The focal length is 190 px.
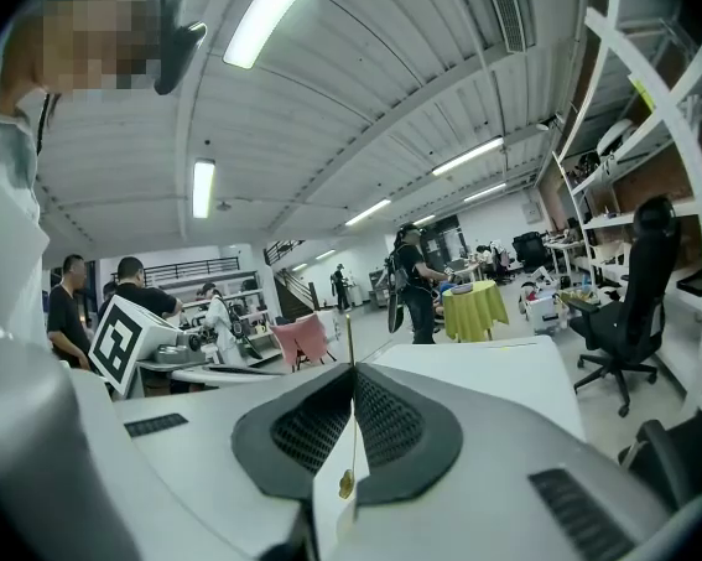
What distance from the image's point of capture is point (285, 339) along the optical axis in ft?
7.668

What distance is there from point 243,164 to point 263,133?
0.574 metres

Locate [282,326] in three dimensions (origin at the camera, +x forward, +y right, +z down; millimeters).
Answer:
(2299, -871, 590)

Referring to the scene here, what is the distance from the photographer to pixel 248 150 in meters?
1.798

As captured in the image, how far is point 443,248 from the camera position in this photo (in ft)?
14.828

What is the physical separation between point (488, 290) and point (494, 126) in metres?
2.757

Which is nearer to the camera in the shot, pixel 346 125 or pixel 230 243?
pixel 346 125

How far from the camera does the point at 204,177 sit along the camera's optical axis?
4.981ft

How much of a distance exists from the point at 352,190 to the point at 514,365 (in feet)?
12.387

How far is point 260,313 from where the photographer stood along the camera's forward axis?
141.72 inches

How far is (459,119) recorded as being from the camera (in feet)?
6.218

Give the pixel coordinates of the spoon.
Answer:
[349,351]

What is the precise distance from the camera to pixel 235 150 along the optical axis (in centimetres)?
171.8

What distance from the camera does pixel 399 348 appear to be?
79.1 cm

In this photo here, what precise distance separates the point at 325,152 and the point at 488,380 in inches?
112.89

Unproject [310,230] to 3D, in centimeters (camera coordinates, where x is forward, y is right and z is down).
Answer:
(468.2, -106.0, -127.8)

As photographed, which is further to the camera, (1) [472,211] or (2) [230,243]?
(1) [472,211]

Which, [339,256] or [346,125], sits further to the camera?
[339,256]
